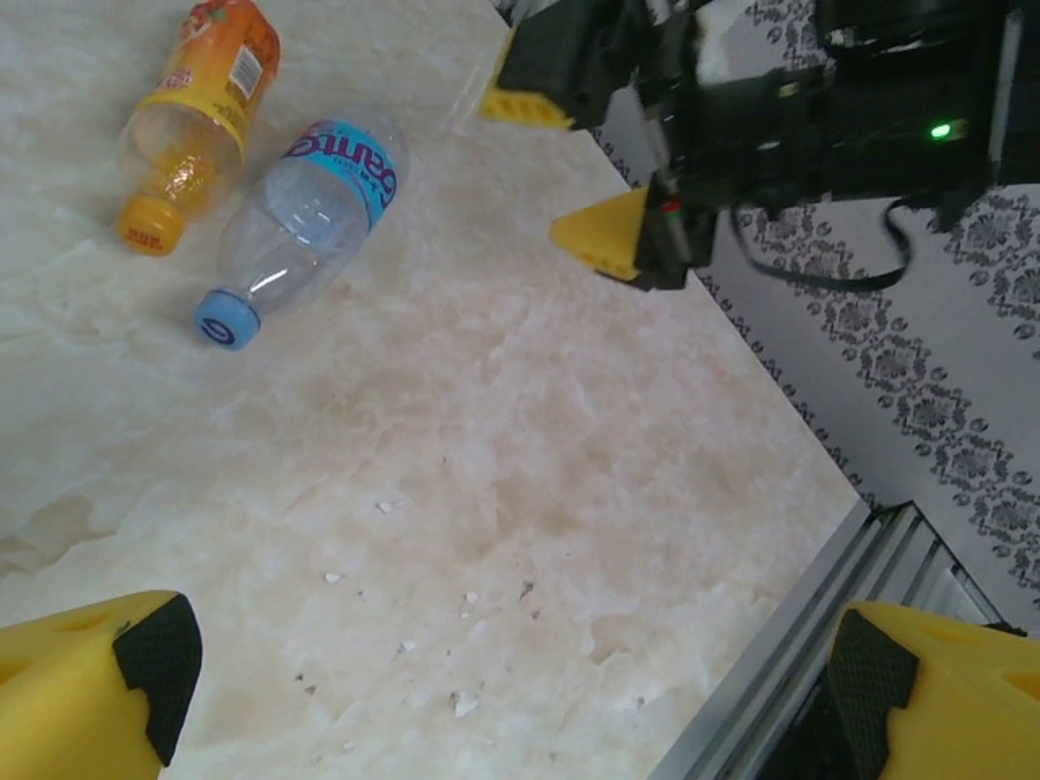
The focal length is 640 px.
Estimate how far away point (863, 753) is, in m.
0.086
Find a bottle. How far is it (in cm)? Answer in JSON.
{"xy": [309, 215], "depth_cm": 37.5}
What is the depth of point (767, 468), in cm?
57.1
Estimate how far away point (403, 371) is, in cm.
42.5
